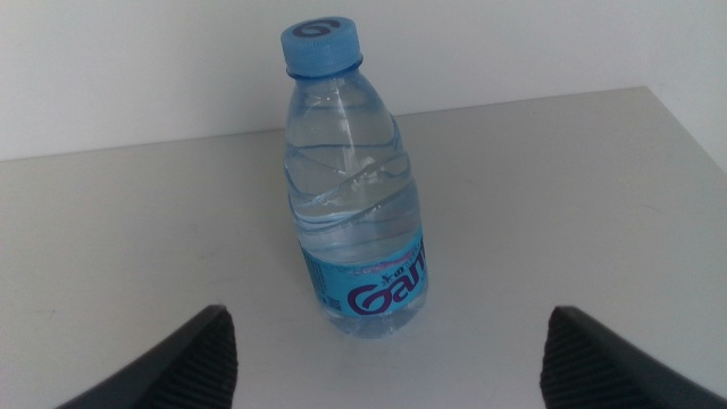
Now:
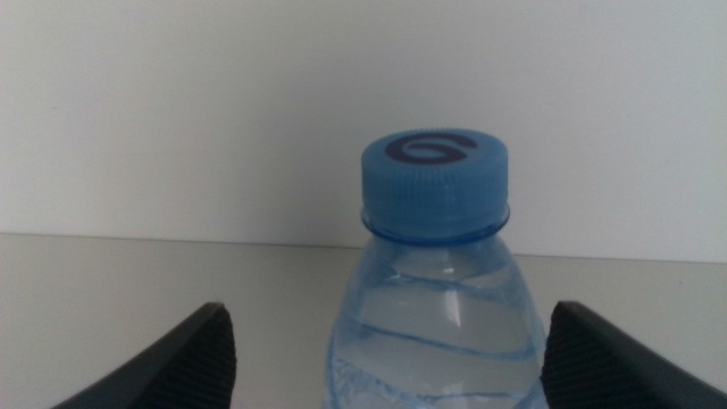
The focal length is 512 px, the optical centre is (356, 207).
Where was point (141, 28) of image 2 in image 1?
out of view
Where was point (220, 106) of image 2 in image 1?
[165, 30]
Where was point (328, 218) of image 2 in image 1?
[263, 107]
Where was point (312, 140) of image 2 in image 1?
[240, 47]
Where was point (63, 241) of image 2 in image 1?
[56, 158]
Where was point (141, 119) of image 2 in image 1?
[104, 49]
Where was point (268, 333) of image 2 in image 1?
[234, 189]
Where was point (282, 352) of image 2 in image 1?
[246, 198]
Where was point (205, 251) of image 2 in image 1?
[173, 147]
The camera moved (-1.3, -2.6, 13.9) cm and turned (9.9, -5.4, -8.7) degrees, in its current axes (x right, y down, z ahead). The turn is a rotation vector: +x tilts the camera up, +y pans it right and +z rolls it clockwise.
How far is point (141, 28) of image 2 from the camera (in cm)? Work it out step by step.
Match in image 1: out of view, so can't triangulate
Depth ~ 32.0 cm
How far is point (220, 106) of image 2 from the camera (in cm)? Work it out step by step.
Match in image 1: (165, 30)
Lens distortion: small
Without the rotation = (165, 30) rotated by (-9.9, 5.4, 8.7) degrees = (246, 106)
Parallax in x = 246 - 220 = 26 px
Pixels from centre = 246 - 356 = -110 px
Depth = (focal length * move right - pixels from centre * move ahead) / parallax = (512 * (-1.3) - (-110) * 13.9) / 26 = (-665.6 - (-1529)) / 26 = 863.4 / 26 = 33.2 cm
